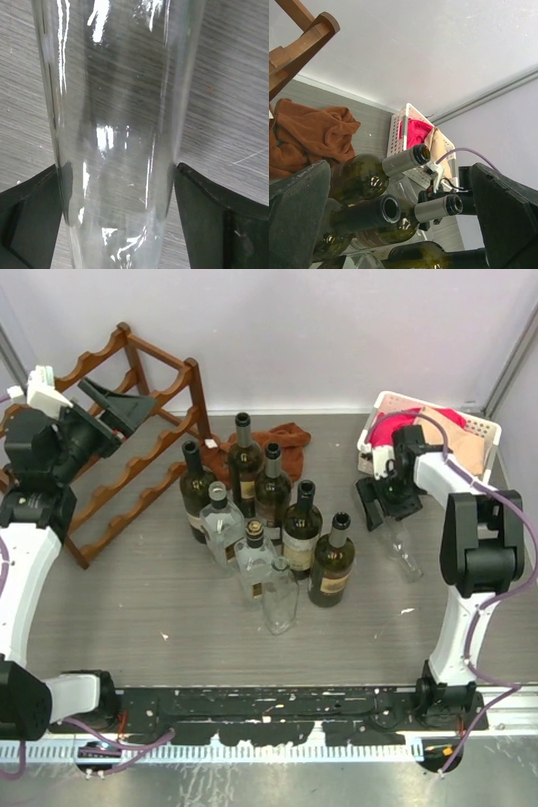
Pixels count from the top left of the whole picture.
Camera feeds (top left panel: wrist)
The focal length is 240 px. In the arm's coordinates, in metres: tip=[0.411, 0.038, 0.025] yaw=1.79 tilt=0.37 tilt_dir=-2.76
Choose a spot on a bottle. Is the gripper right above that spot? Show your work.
Bottle: pixel (114, 84)
Where the gripper would land: (120, 159)
Offset right in the picture ≈ -0.003 m
Offset up in the picture ≈ 0.051 m
Picture right, in the arm's axes = (cos(yaw), sin(yaw)) = (cos(1.79), sin(1.79)) = (-0.217, 0.976)
Picture up, in the arm's axes = (-sin(yaw), cos(yaw)) = (-0.976, -0.217)
Move = offset right * picture right + offset up * picture up = -0.003 * (-0.217, 0.976) + 0.051 * (-0.976, -0.217) = (-0.049, -0.014) m
Goal = tip + move = (0.411, 0.038) + (-0.049, -0.014) = (0.362, 0.024) m
Distance to move = sqrt((-0.049)^2 + (-0.014)^2) = 0.051 m
Lined up (within 0.02 m)? 0.051 >= 0.02, so no
